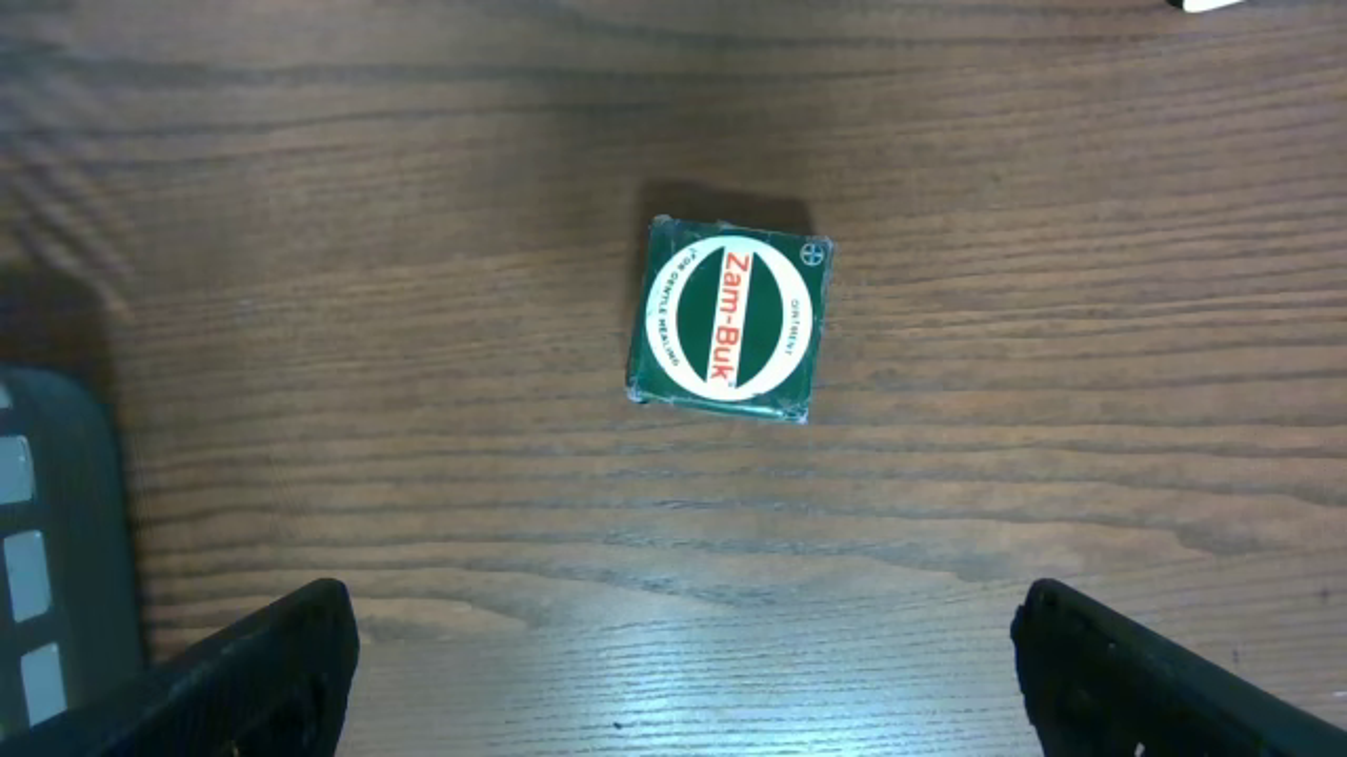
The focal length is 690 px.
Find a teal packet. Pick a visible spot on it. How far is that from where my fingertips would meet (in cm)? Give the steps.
Where the fingertips would meet: pixel (671, 620), depth ≈ 9.5 cm
Teal packet: pixel (727, 335), depth ≈ 23.0 cm
Forward = object depth - fingertip depth = 23.0 - 9.5 = 13.5 cm
Right of the fingertips ≈ 1.7 cm
Down from the fingertips ≈ -4.8 cm
Total distance = √(forward² + right² + down²) = √(13.5² + 1.7² + (-4.8)²) = 14.4 cm
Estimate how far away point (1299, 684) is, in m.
0.242
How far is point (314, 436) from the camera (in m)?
0.263
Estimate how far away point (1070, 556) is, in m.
0.248
